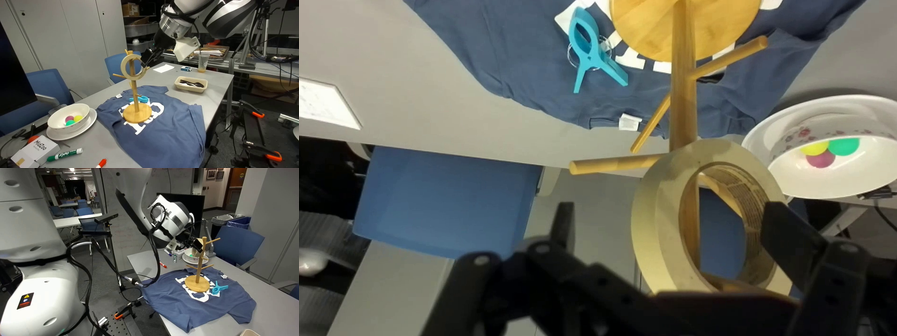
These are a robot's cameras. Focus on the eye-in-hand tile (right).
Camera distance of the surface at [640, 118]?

About 59.8 cm from the camera.

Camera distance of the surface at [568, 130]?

About 67.0 cm from the camera.

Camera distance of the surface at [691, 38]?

About 36.6 cm from the camera.

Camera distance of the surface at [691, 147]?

About 21.9 cm from the camera.

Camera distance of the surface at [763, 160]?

About 61.0 cm from the camera.

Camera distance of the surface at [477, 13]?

About 45.9 cm from the camera.

